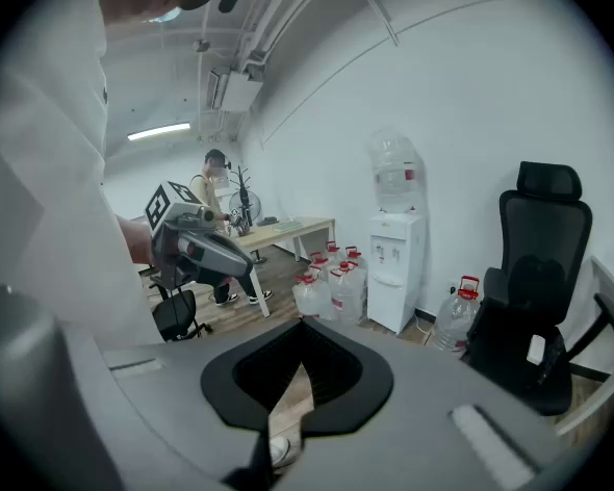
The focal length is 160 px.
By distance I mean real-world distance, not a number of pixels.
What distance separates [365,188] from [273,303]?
145.3 centimetres

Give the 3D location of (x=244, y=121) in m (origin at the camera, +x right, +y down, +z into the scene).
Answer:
(-1.523, -3.022, 3.036)

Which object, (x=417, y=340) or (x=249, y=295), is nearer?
(x=417, y=340)

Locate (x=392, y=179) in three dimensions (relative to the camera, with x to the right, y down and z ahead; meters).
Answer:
(0.490, -0.374, 0.788)

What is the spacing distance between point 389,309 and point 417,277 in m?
0.302

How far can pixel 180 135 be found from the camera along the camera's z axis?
8.803 feet

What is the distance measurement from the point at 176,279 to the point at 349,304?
3.744ft

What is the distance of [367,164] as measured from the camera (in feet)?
3.784

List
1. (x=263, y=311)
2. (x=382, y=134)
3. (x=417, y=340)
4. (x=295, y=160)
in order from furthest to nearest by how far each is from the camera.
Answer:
1. (x=295, y=160)
2. (x=263, y=311)
3. (x=417, y=340)
4. (x=382, y=134)

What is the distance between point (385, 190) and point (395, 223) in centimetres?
20.4

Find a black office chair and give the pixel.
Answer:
[537, 283]

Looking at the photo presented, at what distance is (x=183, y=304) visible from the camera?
36.75 inches

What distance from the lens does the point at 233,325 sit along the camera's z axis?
133.8cm

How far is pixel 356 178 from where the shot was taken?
1.289 meters

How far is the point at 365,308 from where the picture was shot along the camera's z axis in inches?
50.31

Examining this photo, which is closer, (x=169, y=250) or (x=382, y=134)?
(x=169, y=250)

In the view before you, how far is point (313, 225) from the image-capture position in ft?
5.107

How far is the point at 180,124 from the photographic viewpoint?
1.960 m
